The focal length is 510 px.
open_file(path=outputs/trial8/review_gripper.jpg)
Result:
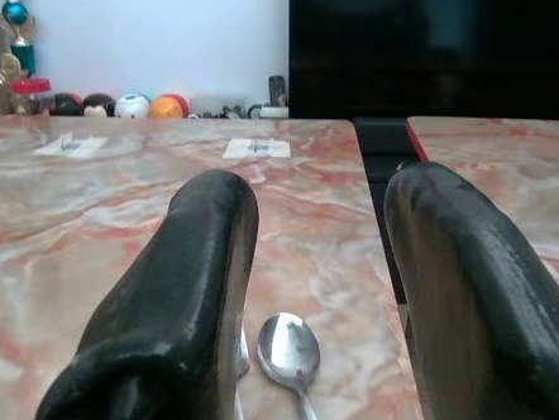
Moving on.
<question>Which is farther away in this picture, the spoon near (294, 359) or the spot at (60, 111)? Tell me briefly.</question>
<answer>The spot at (60, 111) is further away.</answer>
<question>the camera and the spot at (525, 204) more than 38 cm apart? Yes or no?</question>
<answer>yes</answer>
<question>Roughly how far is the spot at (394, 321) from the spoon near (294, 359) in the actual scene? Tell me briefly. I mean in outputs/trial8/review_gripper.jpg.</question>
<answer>My estimate is 9.6 cm.</answer>
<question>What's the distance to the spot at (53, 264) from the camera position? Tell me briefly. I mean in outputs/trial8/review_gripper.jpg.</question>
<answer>That's 46.4 cm.</answer>
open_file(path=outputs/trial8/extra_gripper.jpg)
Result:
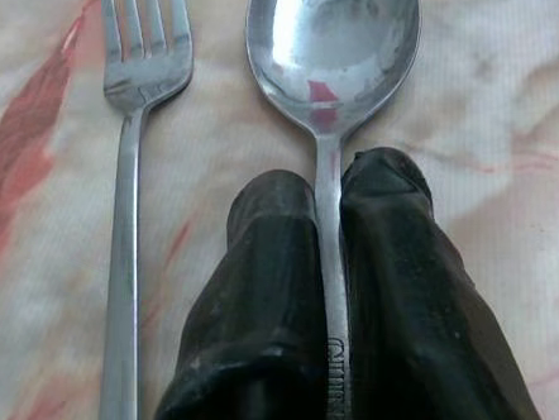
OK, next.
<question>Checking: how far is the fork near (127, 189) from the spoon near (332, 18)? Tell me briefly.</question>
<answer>Roughly 6.4 cm.</answer>
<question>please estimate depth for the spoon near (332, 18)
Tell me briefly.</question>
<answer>The camera is 12.8 cm from the spoon near (332, 18).</answer>
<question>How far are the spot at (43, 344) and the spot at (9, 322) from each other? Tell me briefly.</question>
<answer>I get 1.0 cm.</answer>
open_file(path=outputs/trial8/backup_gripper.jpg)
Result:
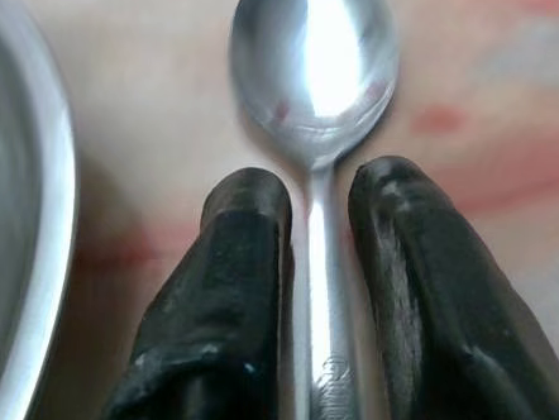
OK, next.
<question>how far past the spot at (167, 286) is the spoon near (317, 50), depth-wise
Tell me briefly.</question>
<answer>The spoon near (317, 50) is farther by 5.7 cm.</answer>
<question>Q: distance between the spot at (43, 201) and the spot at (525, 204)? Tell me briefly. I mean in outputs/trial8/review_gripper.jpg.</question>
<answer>About 55.0 cm apart.</answer>
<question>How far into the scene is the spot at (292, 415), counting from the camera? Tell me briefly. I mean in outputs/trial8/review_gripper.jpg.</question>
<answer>Close to 29.3 cm.</answer>
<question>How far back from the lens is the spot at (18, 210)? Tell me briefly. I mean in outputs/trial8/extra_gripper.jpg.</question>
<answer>The depth is 11.7 cm.</answer>
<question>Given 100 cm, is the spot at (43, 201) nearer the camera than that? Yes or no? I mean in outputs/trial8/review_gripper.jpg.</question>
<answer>yes</answer>
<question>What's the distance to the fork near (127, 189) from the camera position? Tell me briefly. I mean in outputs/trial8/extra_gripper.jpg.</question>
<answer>Looks like 11.3 cm.</answer>
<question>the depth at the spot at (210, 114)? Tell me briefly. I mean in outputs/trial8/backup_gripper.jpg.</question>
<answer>12.4 cm.</answer>
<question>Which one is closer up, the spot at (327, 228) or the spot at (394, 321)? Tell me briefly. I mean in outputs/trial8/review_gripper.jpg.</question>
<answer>The spot at (394, 321) is closest.</answer>
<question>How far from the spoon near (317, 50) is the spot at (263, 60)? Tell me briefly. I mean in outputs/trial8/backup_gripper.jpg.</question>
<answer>I get 1.3 cm.</answer>
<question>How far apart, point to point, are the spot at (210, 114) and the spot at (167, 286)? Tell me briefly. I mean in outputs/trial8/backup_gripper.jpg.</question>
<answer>My estimate is 6.5 cm.</answer>
